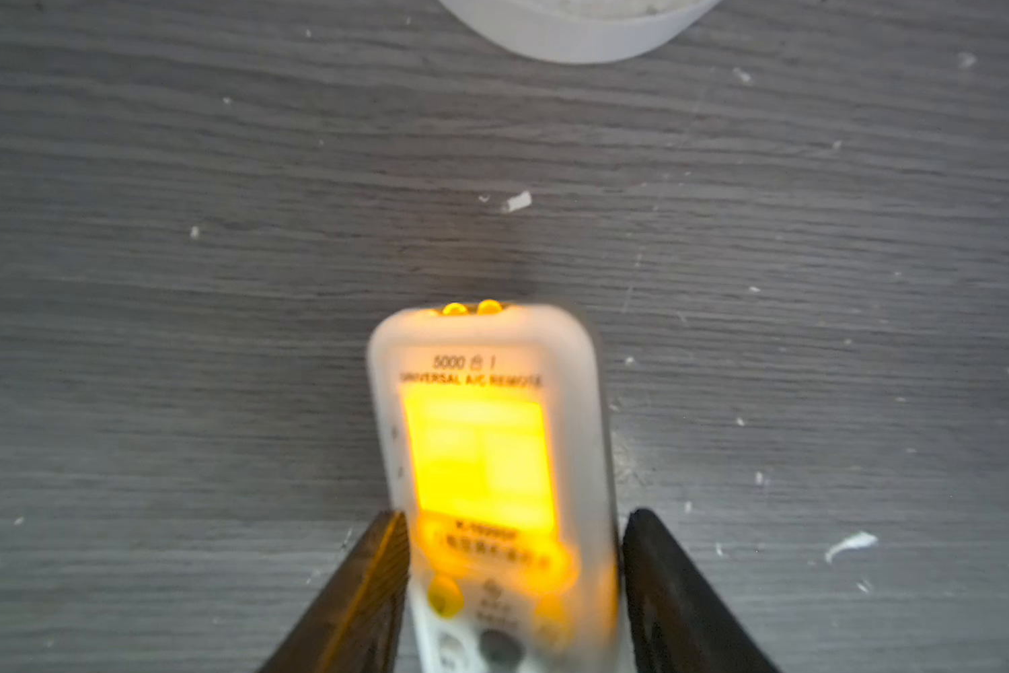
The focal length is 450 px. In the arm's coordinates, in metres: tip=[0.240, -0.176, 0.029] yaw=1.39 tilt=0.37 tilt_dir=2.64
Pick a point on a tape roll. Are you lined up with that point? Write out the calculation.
Tape roll: pixel (559, 11)
Spot straight below the gripper: (495, 482)
Offset right in the image: about 0.009 m
Offset up in the image: about 0.096 m
Image right, in the arm's axes = (cos(yaw), sin(yaw)) = (cos(1.39), sin(1.39)) = (0.180, 0.984)
Image up, in the arm's axes = (-sin(yaw), cos(yaw)) = (-0.984, 0.180)
Move = offset right * image right + offset up * image up = 0.009 * (0.180, 0.984) + 0.096 * (-0.984, 0.180) = (-0.093, 0.026) m
Target = tip + move = (0.240, -0.176) + (-0.093, 0.026) = (0.147, -0.150) m
Length of the move = sqrt((-0.093)^2 + 0.026^2) = 0.097 m
Lined up (within 0.02 m)? 0.097 >= 0.02, so no
